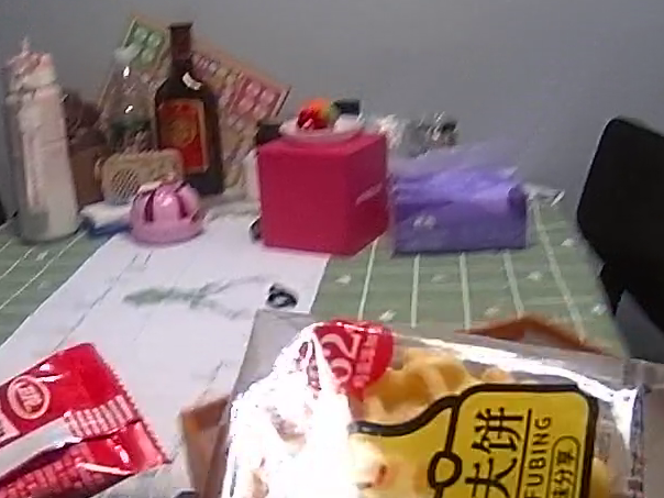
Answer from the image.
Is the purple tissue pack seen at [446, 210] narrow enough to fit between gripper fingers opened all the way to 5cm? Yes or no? No
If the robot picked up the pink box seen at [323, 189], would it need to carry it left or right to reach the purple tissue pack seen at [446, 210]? Right
